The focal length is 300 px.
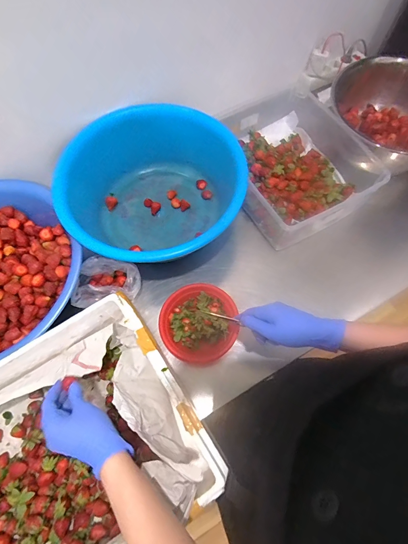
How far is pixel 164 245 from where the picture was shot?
725 millimetres

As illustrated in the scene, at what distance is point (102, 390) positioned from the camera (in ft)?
1.852

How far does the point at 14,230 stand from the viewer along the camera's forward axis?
65.1cm

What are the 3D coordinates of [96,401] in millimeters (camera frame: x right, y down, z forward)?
(-205, 247, 566)

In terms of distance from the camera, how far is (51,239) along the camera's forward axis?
614mm

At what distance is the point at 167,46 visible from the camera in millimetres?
1111

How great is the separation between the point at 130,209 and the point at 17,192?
247mm

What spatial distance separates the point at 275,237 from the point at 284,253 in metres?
0.043

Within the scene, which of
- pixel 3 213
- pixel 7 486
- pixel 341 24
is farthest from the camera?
pixel 341 24

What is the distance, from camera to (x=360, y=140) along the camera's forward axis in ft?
2.118

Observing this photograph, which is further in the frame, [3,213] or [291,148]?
[291,148]

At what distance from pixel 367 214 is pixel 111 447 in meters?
0.793

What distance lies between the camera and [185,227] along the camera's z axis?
2.384ft

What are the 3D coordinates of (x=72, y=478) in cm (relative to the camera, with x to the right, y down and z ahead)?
(-21.9, 34.5, 49.2)

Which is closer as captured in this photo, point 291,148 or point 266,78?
point 291,148

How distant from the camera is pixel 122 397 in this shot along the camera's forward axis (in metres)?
0.460

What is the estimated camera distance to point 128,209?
74.9 centimetres

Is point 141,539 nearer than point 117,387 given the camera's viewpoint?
Yes

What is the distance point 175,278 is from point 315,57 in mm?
673

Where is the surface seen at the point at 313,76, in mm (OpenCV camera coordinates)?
(302, -539, 814)

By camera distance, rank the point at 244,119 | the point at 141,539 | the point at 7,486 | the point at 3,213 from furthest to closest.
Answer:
the point at 244,119 > the point at 3,213 > the point at 7,486 > the point at 141,539

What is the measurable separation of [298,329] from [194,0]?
109.1 centimetres

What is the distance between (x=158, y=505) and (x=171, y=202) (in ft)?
1.953
